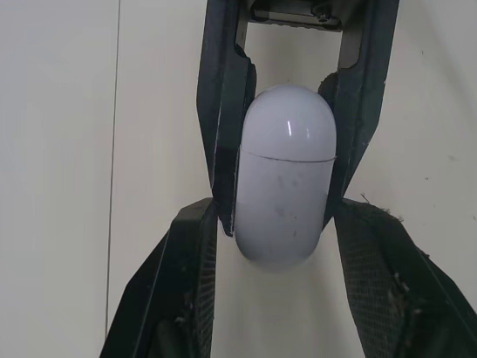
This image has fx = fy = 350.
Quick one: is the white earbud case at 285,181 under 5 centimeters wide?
yep

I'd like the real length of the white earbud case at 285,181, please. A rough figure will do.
4 centimeters

